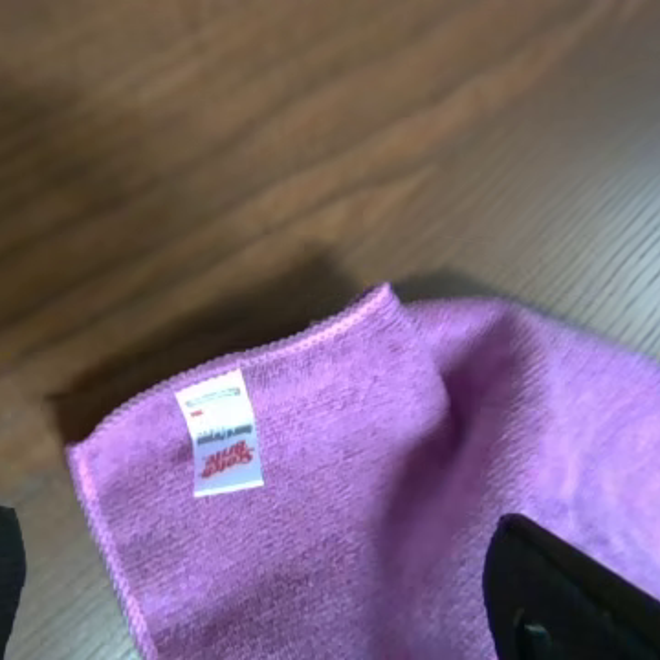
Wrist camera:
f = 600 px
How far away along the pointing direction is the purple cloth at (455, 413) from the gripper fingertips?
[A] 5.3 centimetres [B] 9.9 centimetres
[B]
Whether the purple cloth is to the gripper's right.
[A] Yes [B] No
[A]
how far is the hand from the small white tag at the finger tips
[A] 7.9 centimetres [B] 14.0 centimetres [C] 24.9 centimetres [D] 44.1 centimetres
[A]
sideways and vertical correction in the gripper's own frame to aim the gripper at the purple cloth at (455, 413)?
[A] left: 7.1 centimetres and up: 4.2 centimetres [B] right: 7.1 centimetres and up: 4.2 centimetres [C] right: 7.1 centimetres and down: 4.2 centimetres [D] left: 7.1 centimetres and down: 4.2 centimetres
[C]
